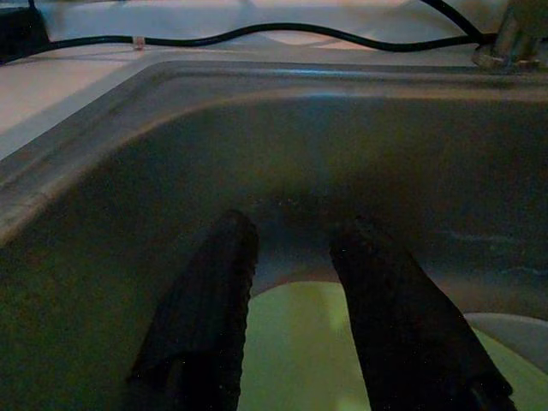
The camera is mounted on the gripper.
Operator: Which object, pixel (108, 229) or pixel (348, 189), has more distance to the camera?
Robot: pixel (348, 189)
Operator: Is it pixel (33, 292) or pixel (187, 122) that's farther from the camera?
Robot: pixel (187, 122)
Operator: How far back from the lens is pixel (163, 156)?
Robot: 0.192 m
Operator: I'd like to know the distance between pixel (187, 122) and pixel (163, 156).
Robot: 0.027 m
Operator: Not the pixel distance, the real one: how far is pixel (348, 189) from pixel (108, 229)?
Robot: 0.161 m
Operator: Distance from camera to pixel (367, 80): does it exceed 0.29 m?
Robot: no
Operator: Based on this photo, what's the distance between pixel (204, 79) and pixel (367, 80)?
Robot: 0.111 m
